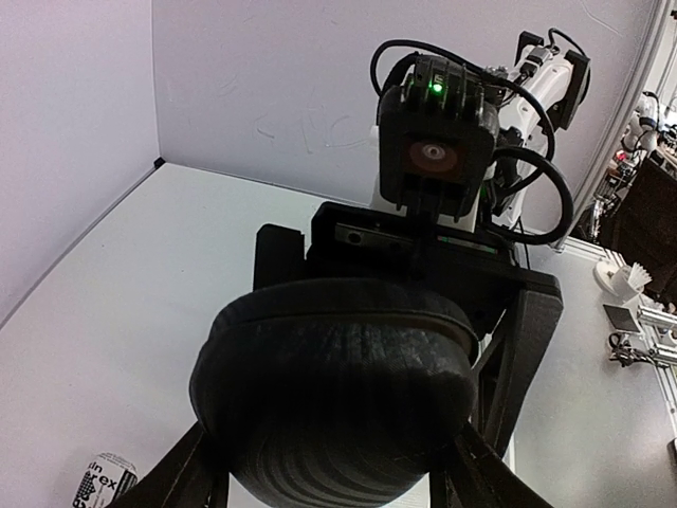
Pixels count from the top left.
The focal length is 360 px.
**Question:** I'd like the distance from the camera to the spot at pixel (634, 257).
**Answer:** Approximately 1.513m

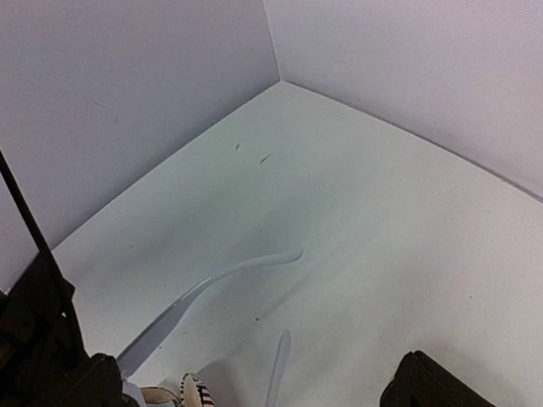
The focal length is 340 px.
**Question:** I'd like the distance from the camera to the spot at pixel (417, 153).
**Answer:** Approximately 0.483m

